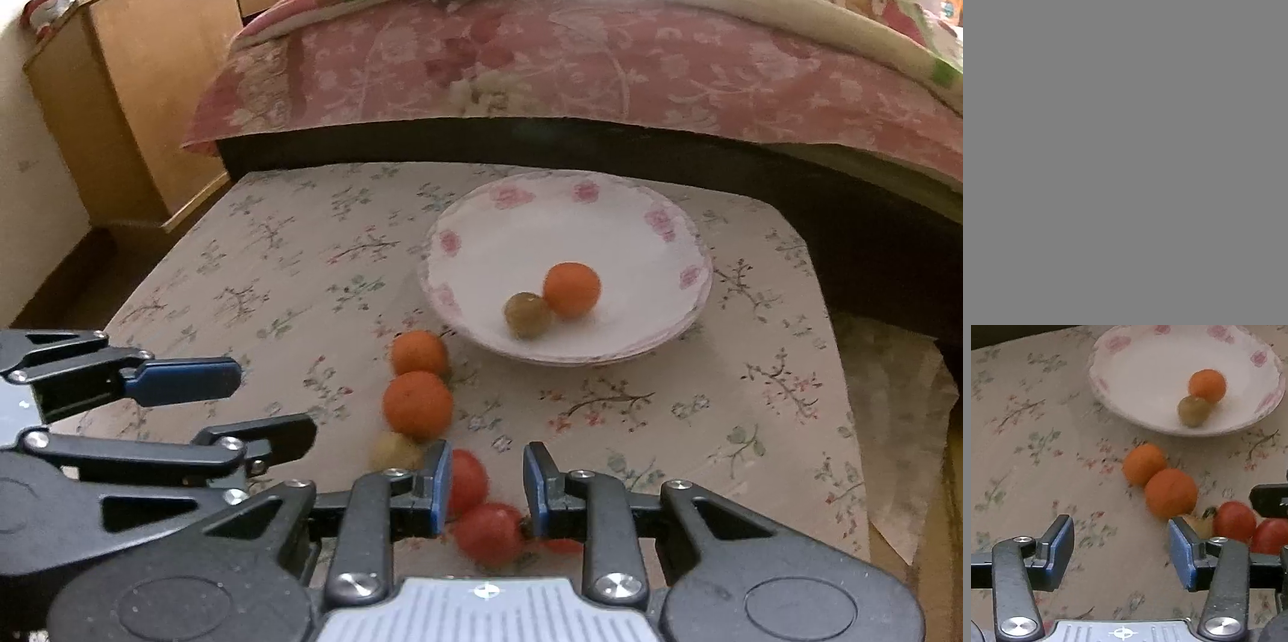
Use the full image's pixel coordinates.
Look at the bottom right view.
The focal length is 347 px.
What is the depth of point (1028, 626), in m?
0.06
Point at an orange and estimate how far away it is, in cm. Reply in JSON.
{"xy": [1207, 385], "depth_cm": 28.3}
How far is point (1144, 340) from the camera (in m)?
0.36
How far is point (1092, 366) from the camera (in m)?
0.31
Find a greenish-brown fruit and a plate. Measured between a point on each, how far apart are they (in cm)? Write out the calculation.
Greenish-brown fruit: at (1192, 410), depth: about 27.5 cm
Plate: at (1138, 373), depth: about 33.6 cm
Difference in the image plane: about 6.0 cm
Depth difference = 33.6 - 27.5 = 6.1 cm
Straight-line distance = sqrt(difference in the image plane^2 + depth difference^2) = sqrt(6.0^2 + 6.1^2) = 8.6 cm
